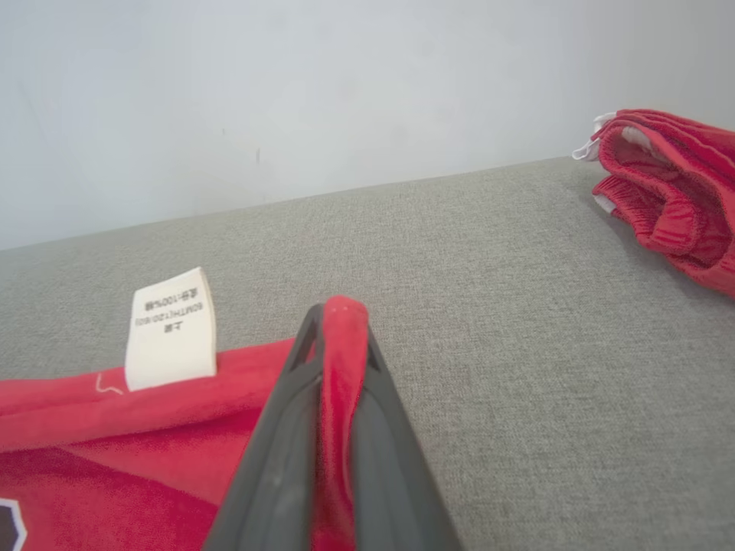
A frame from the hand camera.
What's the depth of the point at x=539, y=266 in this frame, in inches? Around 8.2 in.
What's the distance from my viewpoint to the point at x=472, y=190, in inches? Maybe 12.0 in.
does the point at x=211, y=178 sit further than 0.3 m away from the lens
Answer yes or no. yes
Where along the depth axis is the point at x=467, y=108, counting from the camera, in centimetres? Estimated at 45.8 cm.
